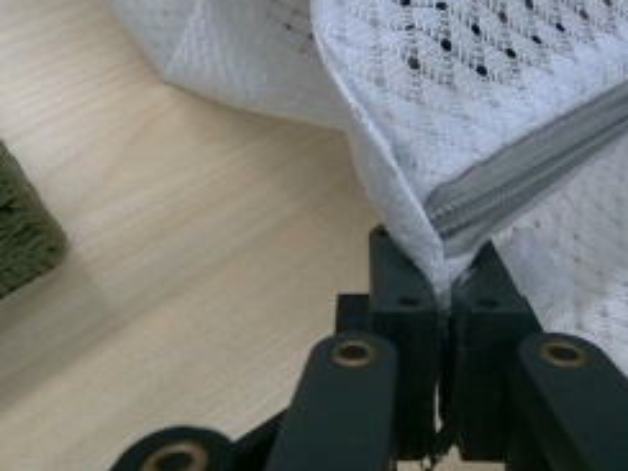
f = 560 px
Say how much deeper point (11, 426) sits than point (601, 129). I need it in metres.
0.029 m.
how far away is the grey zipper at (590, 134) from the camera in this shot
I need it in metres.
0.135 m.
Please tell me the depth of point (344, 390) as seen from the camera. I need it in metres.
0.065 m.
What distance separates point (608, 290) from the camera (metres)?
0.146 m.
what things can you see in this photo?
white mesh bag, fuzzy green item, wooden surface, black gripper
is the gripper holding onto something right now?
yes, its jaws are pinching the corner of some fabric.
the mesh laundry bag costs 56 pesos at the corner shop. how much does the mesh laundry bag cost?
it costs 56 pesos.
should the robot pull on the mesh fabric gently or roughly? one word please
gently
